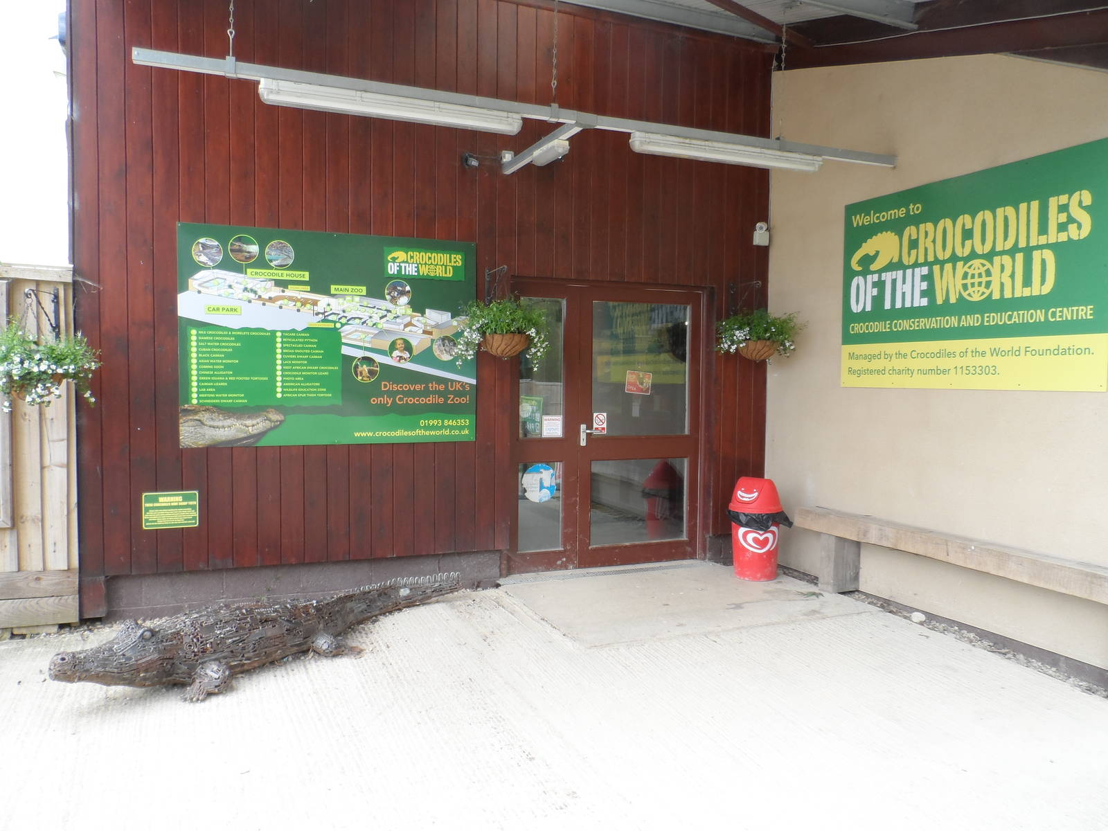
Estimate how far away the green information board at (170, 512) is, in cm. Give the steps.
Endpoints: (141, 511), (199, 509)
Actual span: about 34.2 cm
Span in pixels = sqrt((199 - 141)^2 + (511 - 509)^2) = 58 px
Focal length: about 770 px
Distance = focal length * actual span / span in pixels = 770 * 34.2 / 58 = 454.0 cm
